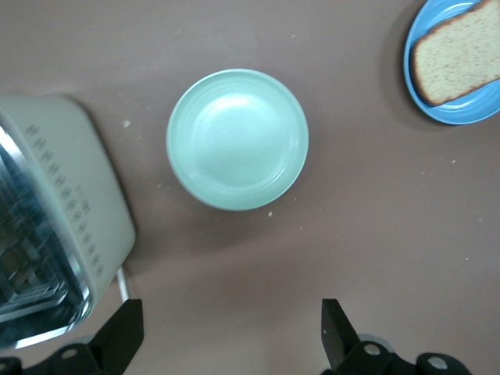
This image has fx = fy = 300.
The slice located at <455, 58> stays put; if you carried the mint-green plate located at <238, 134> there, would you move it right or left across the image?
right
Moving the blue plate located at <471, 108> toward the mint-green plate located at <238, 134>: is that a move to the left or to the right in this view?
left
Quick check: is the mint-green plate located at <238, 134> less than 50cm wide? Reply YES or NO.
YES
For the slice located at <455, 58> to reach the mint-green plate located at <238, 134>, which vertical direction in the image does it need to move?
down
